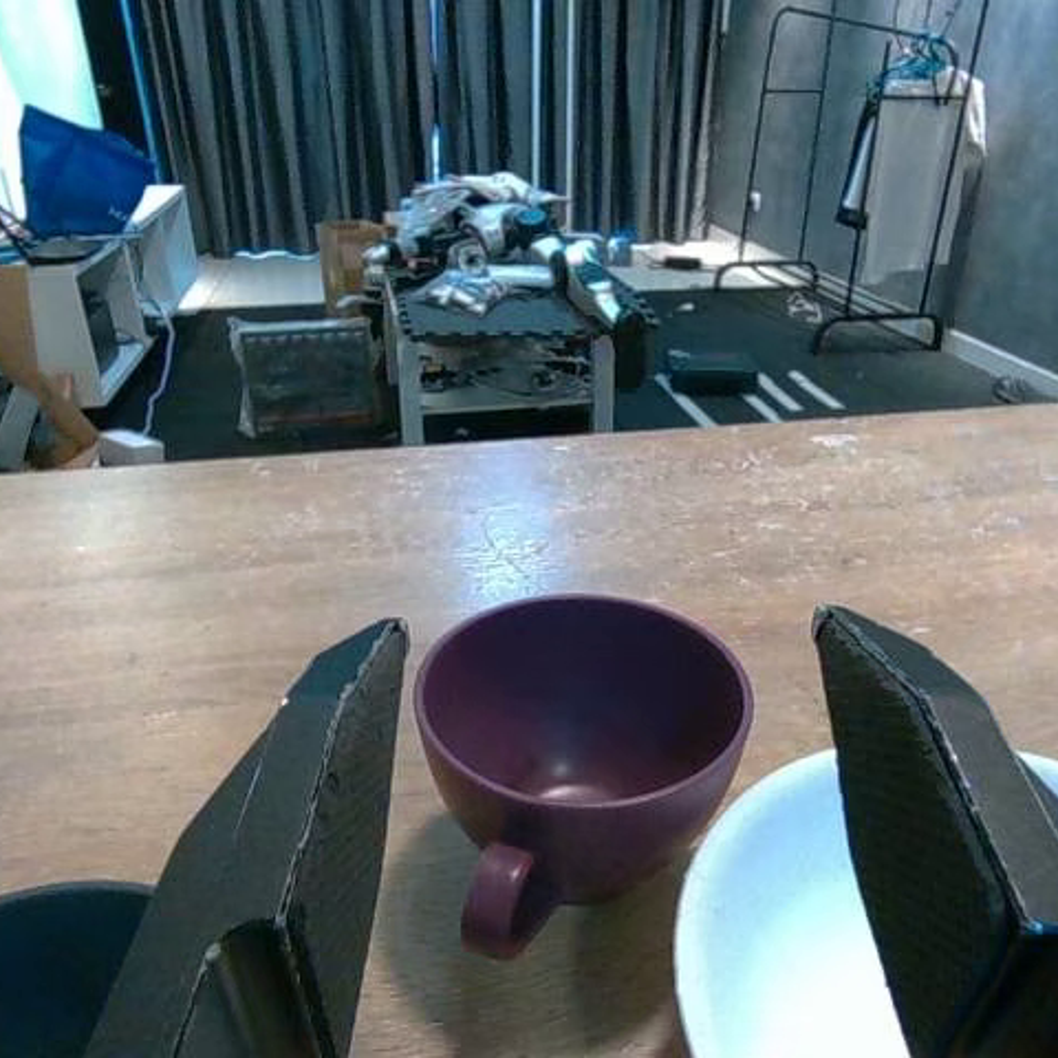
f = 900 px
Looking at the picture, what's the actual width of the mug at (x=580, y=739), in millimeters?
~90 millimeters
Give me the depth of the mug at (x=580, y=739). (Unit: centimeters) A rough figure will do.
~31 centimeters
